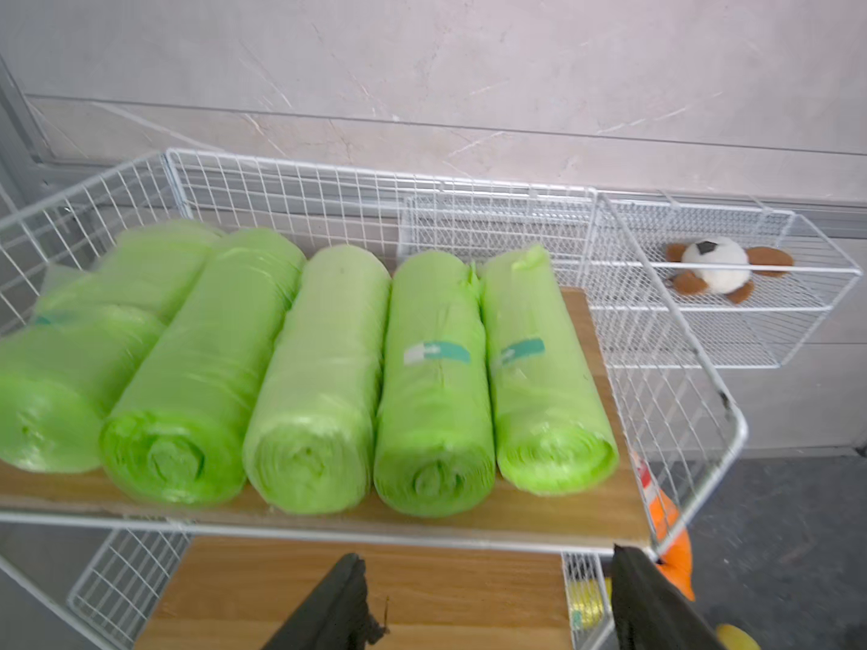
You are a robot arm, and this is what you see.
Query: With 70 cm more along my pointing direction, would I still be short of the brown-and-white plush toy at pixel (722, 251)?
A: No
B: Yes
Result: A
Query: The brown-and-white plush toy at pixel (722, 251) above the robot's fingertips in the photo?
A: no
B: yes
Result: B
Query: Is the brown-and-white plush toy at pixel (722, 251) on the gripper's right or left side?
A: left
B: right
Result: B
